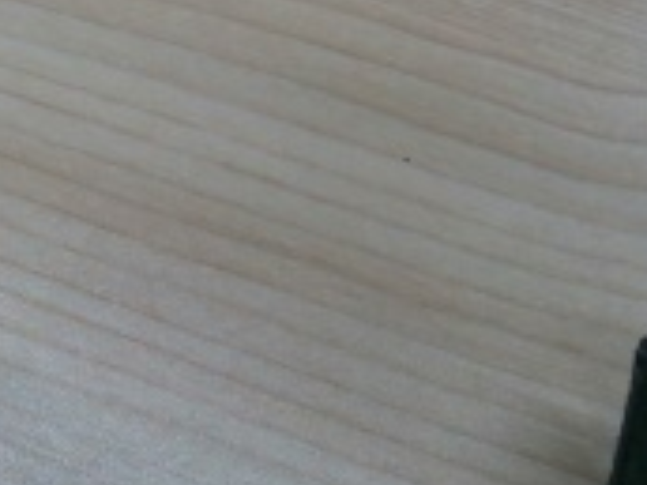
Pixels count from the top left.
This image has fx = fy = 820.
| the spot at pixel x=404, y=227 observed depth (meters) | 0.120 |
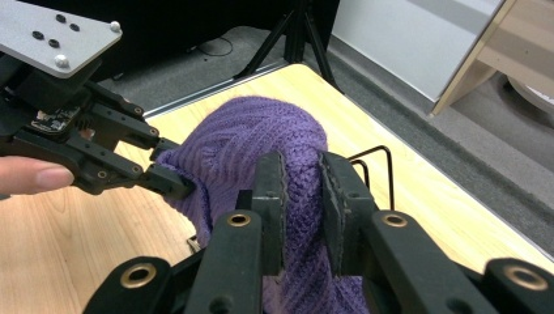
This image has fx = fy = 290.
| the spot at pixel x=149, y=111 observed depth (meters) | 1.286 |
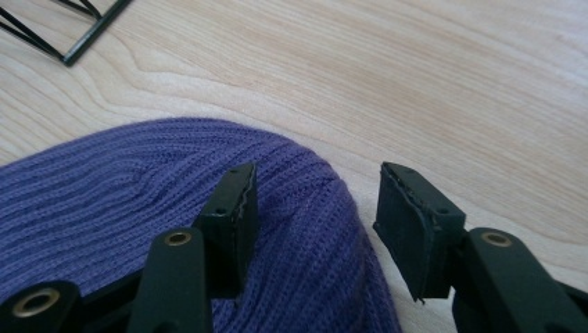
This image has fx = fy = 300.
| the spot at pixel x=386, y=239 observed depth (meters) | 0.094 |
